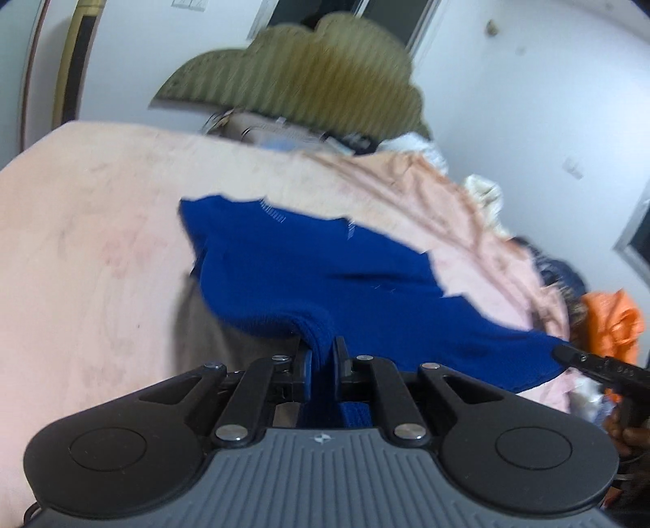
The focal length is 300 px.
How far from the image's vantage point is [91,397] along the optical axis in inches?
6.88

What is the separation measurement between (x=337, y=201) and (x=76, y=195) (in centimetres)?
55.4

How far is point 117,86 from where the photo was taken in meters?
1.00

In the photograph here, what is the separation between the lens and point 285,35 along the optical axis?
122.9cm

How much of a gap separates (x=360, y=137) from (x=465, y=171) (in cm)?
132.0

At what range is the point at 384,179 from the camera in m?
0.93

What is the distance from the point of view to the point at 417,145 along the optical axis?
1096 mm

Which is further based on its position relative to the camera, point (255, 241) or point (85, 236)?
point (255, 241)

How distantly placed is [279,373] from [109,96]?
5.261ft

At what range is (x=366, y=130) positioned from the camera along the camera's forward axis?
191.8cm

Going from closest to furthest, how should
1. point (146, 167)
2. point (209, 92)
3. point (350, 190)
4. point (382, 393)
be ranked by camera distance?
point (382, 393)
point (146, 167)
point (350, 190)
point (209, 92)

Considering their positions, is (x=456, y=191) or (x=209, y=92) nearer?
(x=456, y=191)

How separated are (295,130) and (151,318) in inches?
56.25

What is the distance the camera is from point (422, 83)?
188.6 centimetres

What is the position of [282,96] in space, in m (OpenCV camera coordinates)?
(-0.216, -0.958, 1.479)

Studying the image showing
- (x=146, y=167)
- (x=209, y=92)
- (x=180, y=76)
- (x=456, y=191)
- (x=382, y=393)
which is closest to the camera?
(x=382, y=393)

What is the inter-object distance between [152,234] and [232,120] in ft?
3.83

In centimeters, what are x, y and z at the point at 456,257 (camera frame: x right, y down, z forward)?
(33.3, -3.2, 70.7)

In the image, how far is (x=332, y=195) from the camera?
73.2cm

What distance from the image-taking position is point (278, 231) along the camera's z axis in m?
0.48

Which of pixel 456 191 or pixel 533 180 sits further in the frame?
pixel 533 180

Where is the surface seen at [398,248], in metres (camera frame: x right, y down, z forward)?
(0.153, -0.043, 0.597)

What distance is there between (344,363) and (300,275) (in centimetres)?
30.3
